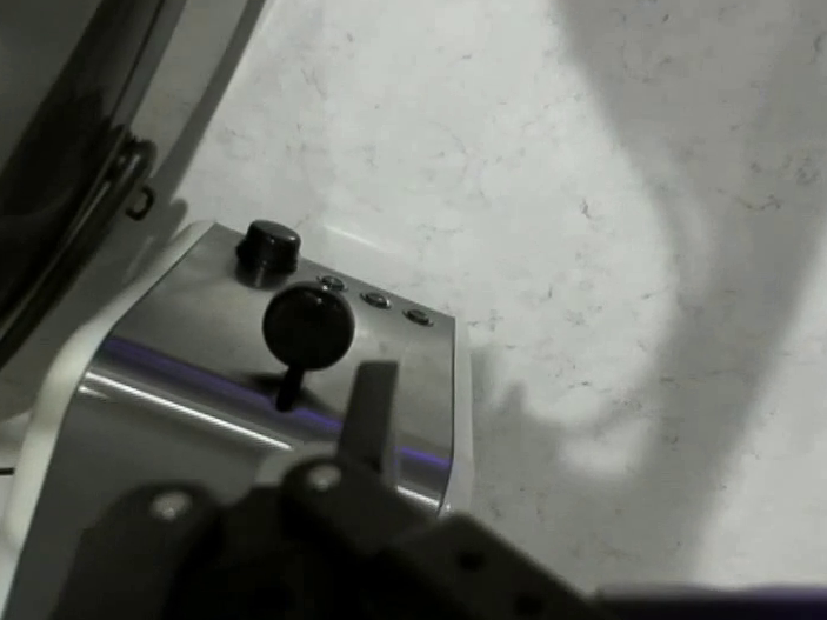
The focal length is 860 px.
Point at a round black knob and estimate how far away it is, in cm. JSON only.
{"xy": [309, 319], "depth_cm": 30.1}
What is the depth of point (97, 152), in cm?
28.5
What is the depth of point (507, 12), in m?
0.415
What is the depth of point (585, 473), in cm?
50.6
